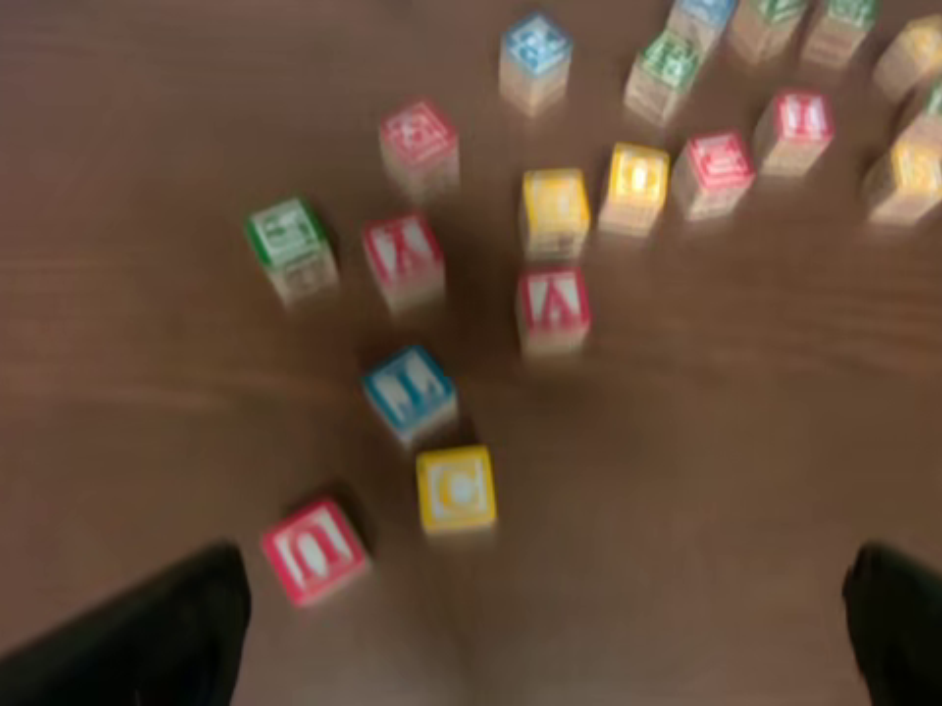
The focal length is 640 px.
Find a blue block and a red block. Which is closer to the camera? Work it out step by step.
Blue block: pixel (411, 389), depth ~ 27.4 cm
Red block: pixel (316, 546), depth ~ 24.9 cm
Depths: 24.9 < 27.4
Answer: red block
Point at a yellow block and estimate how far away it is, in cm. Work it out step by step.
Pixel: (456, 487)
Edge pixels: (450, 447), (460, 532)
Size in pixels = sqrt((460 - 450)**2 + (532 - 447)**2) = 86 px
Physical size ~ 3.5 cm
Depth = focal length * physical size / size in pixels = 640 * 3.5 / 86 = 26.0 cm
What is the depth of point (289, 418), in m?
0.293
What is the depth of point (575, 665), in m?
0.274
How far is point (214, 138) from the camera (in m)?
0.338
